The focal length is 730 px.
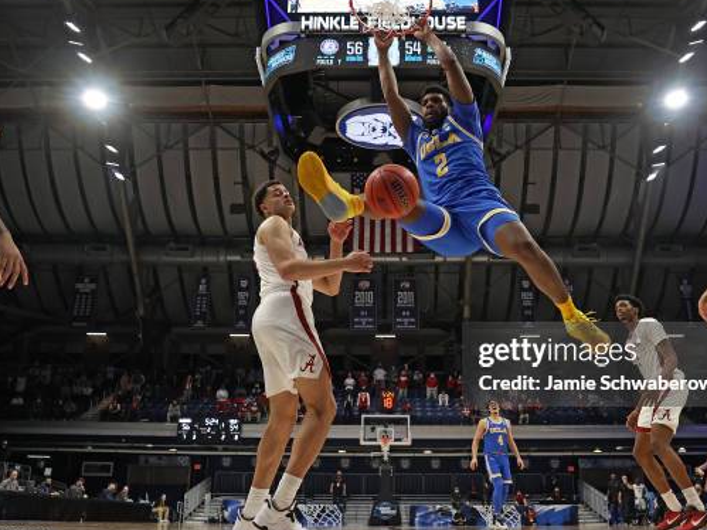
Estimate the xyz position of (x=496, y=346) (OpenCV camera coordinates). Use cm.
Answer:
(487, 277, 2456)

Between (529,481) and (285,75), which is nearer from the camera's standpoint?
(285,75)

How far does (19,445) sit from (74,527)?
2234cm

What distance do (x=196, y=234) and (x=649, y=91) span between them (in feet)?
57.0

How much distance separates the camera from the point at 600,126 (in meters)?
25.4

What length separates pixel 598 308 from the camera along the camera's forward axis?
29857 mm

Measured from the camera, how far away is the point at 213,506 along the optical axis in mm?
24295

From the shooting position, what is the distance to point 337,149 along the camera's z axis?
581 inches

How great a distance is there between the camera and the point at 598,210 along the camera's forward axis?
1069 inches

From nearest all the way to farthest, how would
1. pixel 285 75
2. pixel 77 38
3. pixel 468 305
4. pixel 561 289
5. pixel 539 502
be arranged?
pixel 561 289 → pixel 285 75 → pixel 77 38 → pixel 539 502 → pixel 468 305

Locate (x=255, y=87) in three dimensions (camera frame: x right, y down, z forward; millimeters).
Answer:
(-3019, -5505, 22700)

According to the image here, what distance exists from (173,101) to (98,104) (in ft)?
10.7

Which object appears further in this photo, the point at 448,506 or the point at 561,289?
the point at 448,506

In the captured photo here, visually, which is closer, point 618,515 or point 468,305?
point 618,515

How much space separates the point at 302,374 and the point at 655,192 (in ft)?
81.8

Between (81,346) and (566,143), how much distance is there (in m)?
23.1

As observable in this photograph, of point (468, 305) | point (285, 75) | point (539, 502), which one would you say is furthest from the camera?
point (468, 305)

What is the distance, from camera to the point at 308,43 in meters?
11.4

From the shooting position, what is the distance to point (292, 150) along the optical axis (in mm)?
13756

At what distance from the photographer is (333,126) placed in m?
13.8

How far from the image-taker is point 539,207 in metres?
26.7

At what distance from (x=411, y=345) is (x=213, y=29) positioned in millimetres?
17263

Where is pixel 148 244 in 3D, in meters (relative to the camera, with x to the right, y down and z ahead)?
(-8.08, -0.81, 29.04)
